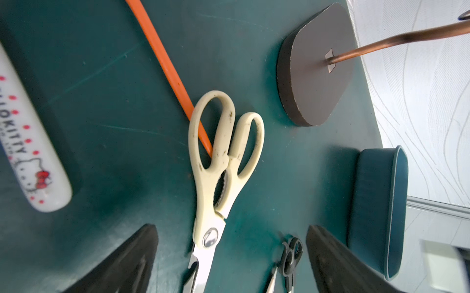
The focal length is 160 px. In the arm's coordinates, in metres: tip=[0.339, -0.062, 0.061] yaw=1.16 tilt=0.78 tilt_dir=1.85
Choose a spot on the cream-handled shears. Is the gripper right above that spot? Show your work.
Cream-handled shears: at (204, 188)
Where the gripper would land: (201, 212)
Error right in the picture ~ 0.001 m
Error up in the picture ~ 0.018 m
Picture right, in the arm's axes = (cos(yaw), sin(yaw)) = (cos(1.16), sin(1.16)) = (0.399, 0.917)
Picture up, in the arm's axes = (-sin(yaw), cos(yaw)) = (-0.917, 0.399)
Move = error right * picture right + error up * picture up = 0.001 * (0.399, 0.917) + 0.018 * (-0.917, 0.399) = (-0.016, 0.008) m
Goal = tip + move = (0.339, -0.062) + (-0.016, 0.008) = (0.323, -0.054) m
Length of the move = sqrt((-0.016)**2 + 0.008**2) = 0.018 m
Lined up (within 0.02 m)? 0.018 < 0.02, so yes
